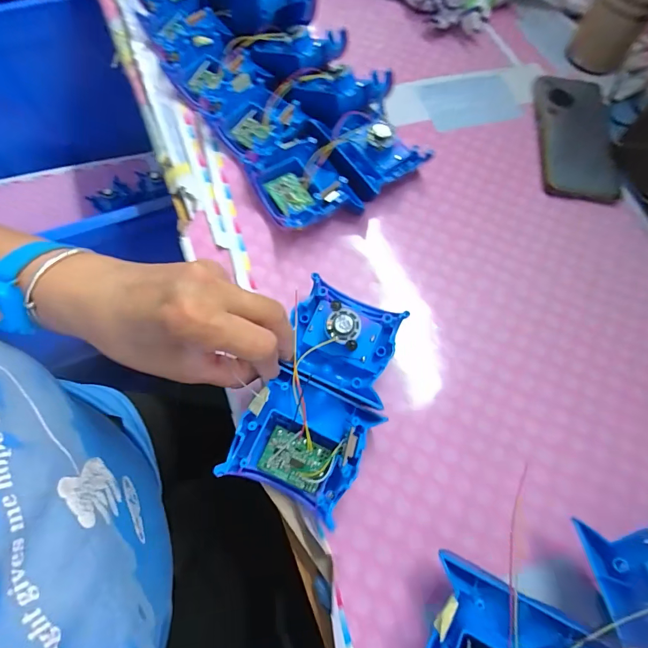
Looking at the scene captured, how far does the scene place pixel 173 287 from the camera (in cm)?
20.9

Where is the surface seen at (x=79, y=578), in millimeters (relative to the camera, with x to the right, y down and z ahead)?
(-132, 137, 208)

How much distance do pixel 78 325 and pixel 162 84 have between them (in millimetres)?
312

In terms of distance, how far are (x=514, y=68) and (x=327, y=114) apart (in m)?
0.257

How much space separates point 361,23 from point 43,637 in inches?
25.04

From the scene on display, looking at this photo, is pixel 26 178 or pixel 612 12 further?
pixel 26 178

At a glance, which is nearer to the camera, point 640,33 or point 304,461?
point 304,461

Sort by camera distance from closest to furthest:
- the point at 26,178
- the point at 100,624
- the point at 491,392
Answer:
the point at 100,624 < the point at 491,392 < the point at 26,178

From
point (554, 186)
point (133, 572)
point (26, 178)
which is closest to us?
point (133, 572)

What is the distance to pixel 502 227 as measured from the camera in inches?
14.77

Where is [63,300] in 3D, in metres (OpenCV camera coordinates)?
(-0.162, -0.015, 0.240)

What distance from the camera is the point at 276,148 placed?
0.351 m

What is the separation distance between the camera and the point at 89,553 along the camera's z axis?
0.726 ft

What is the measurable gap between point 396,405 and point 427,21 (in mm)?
471

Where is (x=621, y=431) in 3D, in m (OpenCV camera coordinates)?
(0.232, 0.084, 0.300)

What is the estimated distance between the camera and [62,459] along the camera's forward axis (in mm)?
235

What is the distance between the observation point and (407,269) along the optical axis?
0.348 metres

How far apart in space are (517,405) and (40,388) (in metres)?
0.342

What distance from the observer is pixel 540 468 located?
288 mm

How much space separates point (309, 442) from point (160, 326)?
125mm

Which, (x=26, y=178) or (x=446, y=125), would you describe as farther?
(x=26, y=178)

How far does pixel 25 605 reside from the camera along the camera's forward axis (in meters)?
0.183

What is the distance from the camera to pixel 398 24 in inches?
18.90
